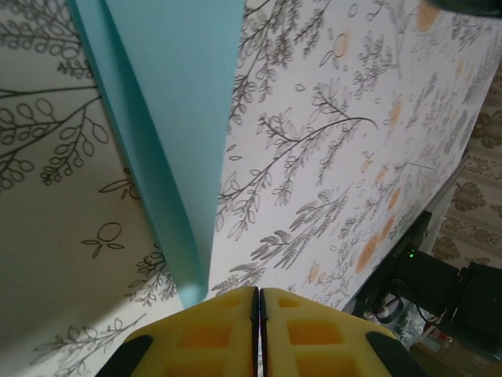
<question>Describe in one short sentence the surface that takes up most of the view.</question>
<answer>It is a white surface printed with dark leafy sprigs and some orange spots.</answer>
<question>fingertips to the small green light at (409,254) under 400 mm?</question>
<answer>yes</answer>
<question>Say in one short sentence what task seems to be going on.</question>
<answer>A gripper seems to be handling or folding a piece of cloth or paper on a table.</answer>
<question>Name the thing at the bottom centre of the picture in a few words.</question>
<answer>Yellow gripper fingers</answer>
